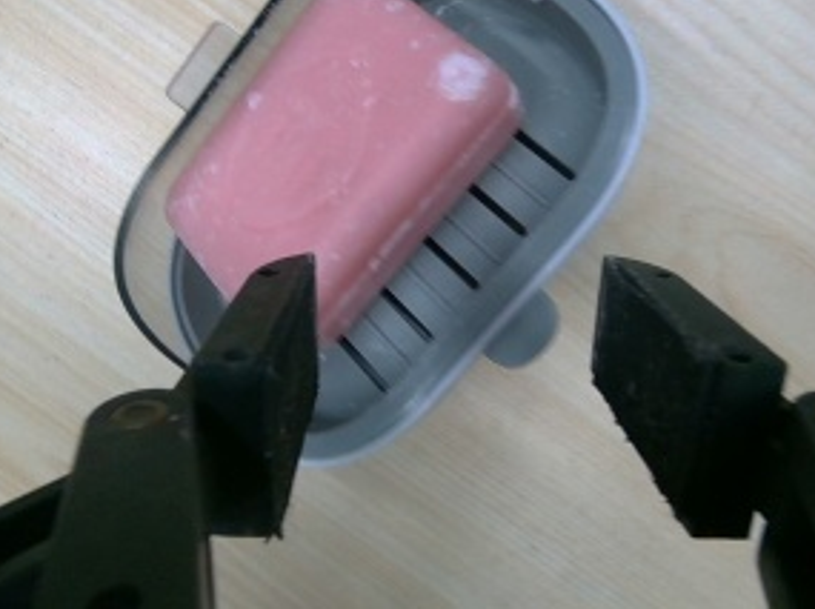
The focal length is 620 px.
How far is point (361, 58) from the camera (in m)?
0.133
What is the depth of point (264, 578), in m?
0.218
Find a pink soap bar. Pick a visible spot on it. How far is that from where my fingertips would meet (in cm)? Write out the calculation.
Where the fingertips would meet: at (454, 301), depth ≈ 11.2 cm
Pink soap bar: at (370, 121), depth ≈ 13.2 cm
Forward = object depth - fingertip depth = 13.2 - 11.2 = 2.0 cm
Right of the fingertips ≈ -1.6 cm
Down from the fingertips ≈ -3.7 cm
Total distance = √(forward² + right² + down²) = √(2.0² + (-1.6)² + (-3.7)²) = 4.5 cm
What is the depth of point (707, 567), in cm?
20.5
